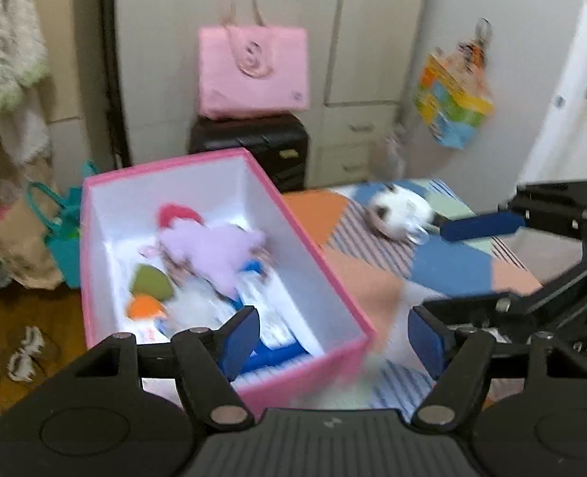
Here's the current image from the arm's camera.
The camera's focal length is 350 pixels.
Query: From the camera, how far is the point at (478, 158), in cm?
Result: 98.5 centimeters or so.
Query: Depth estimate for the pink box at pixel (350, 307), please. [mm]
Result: Approximately 272 millimeters.
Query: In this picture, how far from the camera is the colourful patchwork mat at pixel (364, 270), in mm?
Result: Roughly 442 millimeters.
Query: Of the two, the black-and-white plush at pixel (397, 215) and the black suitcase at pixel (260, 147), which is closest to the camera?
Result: Pretty sure it's the black-and-white plush.
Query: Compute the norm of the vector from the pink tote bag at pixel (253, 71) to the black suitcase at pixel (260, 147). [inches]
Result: Straight line: 8.7 inches.
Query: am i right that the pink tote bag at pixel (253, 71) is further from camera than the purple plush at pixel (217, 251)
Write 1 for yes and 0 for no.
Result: 1
